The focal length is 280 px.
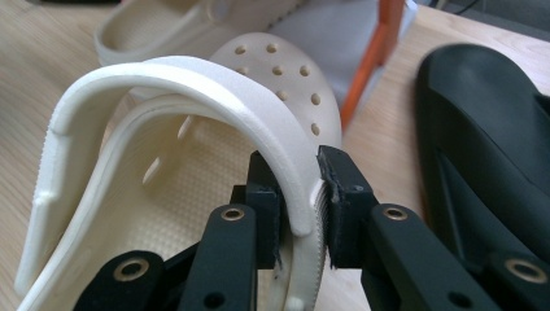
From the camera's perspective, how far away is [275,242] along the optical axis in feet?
0.262

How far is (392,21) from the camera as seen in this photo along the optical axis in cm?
18.4

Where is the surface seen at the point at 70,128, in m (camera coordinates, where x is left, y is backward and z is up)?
(0.066, -0.091, 0.009)

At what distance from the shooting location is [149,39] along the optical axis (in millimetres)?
251

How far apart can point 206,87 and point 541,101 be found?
26.1 centimetres

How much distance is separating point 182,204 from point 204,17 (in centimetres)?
15.2

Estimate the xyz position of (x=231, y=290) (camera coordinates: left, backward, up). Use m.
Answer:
(0.008, -0.050, -0.024)

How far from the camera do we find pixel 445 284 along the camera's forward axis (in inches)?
2.00

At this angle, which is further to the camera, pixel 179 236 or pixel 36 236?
pixel 179 236

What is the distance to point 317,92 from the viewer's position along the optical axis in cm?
18.4

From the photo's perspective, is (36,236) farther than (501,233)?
No

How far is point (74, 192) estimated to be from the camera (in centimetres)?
10.9

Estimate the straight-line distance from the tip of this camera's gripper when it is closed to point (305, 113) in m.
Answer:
0.074

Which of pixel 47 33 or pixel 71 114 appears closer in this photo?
pixel 71 114

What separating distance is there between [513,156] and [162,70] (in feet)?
0.746

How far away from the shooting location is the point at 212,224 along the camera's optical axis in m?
0.068

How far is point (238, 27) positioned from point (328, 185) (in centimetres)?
22.1

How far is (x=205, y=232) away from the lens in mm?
65

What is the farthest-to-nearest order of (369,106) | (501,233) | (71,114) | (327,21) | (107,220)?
(327,21) → (369,106) → (501,233) → (107,220) → (71,114)

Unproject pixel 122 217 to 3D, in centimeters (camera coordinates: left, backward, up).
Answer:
(8.6, -15.8, -3.5)

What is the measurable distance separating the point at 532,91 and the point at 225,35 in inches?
10.04

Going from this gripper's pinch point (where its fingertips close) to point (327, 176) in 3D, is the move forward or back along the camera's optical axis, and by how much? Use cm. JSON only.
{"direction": "back", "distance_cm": 2.2}

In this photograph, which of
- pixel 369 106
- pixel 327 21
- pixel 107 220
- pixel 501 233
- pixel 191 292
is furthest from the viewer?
pixel 327 21

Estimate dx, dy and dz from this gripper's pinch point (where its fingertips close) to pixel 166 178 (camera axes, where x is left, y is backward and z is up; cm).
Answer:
(7.8, -6.8, -0.8)

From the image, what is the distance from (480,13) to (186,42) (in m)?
1.657

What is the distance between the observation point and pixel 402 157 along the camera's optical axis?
22.3 cm

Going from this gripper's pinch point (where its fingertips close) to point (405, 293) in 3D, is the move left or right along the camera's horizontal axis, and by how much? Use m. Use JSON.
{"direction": "right", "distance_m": 0.017}
